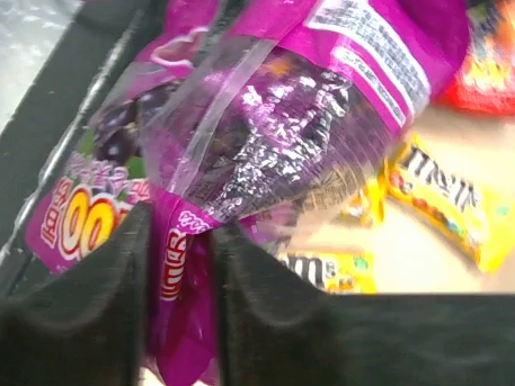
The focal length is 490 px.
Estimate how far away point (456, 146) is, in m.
0.452
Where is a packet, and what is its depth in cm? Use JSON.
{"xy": [480, 217], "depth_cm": 41.9}
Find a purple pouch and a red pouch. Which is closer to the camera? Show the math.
Purple pouch: at (284, 119), depth ≈ 13.0 cm
Red pouch: at (506, 84), depth ≈ 40.4 cm
Compare the depths: 13.0 < 40.4
Answer: purple pouch
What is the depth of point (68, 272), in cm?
9.0
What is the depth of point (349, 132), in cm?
13.3
